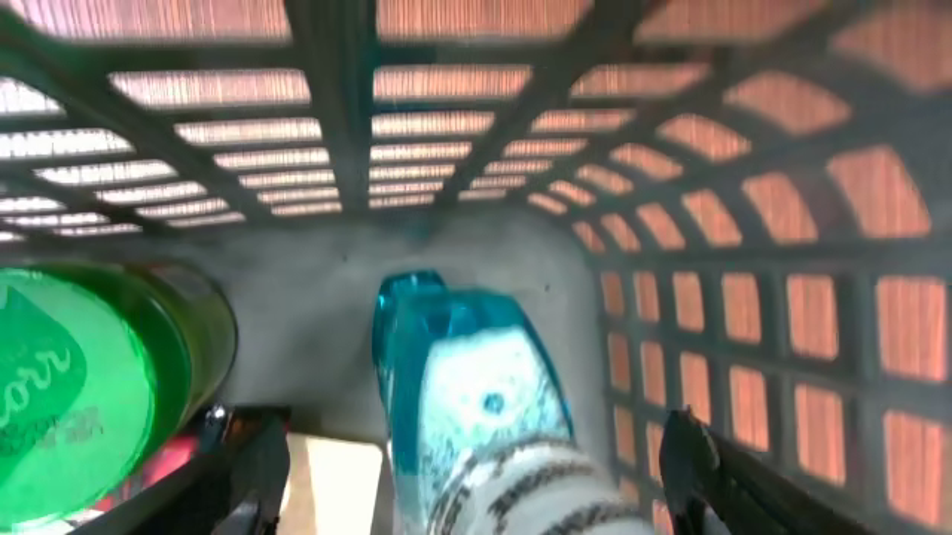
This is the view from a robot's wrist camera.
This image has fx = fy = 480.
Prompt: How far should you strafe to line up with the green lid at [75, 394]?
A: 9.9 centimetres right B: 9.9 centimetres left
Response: B

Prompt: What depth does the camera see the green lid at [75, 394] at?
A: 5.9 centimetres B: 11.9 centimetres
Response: B

